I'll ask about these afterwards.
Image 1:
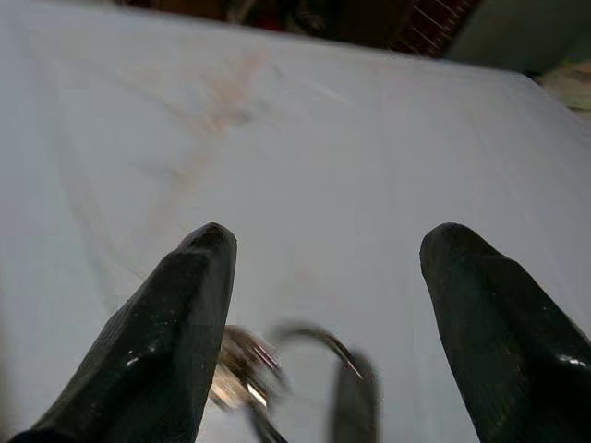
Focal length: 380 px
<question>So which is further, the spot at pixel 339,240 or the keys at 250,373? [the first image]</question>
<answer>the spot at pixel 339,240</answer>
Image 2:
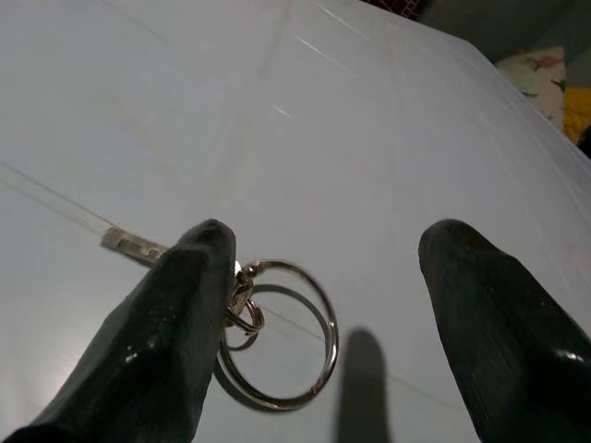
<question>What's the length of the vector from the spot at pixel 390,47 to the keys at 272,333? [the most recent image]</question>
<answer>371 mm</answer>
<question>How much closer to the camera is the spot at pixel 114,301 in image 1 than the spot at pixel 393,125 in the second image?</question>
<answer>145 mm</answer>
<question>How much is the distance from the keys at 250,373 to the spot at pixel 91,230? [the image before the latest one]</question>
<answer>75 mm</answer>
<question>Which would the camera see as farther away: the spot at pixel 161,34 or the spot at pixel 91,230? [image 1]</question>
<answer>the spot at pixel 161,34</answer>
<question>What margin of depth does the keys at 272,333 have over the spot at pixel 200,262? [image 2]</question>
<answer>35 mm</answer>
